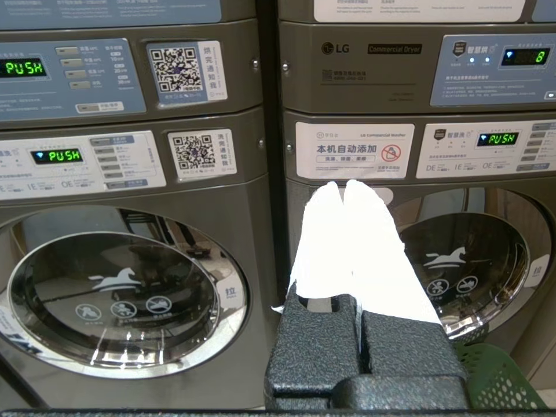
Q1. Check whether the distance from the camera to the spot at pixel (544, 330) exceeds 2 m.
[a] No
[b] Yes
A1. [a]

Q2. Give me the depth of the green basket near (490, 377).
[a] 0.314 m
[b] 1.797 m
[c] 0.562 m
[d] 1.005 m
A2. [d]

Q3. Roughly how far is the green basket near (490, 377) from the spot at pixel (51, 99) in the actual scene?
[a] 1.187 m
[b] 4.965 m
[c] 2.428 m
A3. [a]

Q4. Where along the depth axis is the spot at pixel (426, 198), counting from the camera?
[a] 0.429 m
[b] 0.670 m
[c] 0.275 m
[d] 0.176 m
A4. [b]

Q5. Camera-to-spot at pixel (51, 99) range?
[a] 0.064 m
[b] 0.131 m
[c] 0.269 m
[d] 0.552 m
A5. [d]

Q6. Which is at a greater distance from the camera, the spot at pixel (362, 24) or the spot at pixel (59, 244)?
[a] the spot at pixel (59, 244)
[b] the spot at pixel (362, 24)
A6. [a]

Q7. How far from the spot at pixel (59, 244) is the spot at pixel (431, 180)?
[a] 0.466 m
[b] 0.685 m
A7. [b]

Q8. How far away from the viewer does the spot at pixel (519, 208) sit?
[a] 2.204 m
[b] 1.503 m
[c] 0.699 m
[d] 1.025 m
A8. [c]

